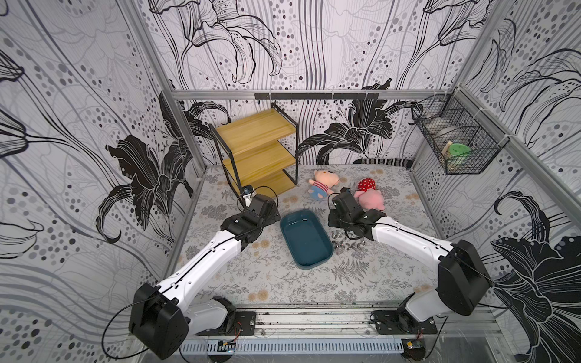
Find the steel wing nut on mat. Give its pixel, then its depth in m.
(336, 235), 0.962 m
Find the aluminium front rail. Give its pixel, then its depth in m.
(328, 322), 0.763 m
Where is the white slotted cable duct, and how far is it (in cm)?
(190, 345), 71.9 cm
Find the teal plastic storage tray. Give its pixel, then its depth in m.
(310, 247), 0.928 m
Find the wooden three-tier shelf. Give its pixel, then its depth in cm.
(260, 149), 108.4 cm
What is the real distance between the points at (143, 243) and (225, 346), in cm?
46.7
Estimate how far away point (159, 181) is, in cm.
89.0
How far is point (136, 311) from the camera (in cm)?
41.0
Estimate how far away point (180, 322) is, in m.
0.424
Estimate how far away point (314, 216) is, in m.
0.952
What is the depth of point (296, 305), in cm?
80.8
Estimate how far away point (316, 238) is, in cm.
94.7
